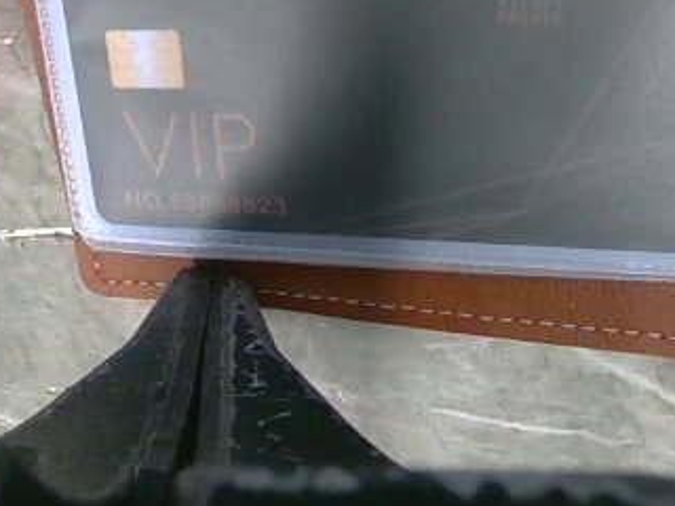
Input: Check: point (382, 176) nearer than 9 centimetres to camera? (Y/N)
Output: N.
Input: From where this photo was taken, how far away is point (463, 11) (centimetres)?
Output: I'd estimate 11.3 centimetres.
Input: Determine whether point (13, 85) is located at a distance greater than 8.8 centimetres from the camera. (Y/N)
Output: Y.
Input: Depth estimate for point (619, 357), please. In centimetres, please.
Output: Roughly 14.8 centimetres from the viewpoint.
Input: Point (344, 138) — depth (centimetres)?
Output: It's about 12.4 centimetres away.
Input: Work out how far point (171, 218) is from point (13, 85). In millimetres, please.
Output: About 37 millimetres.
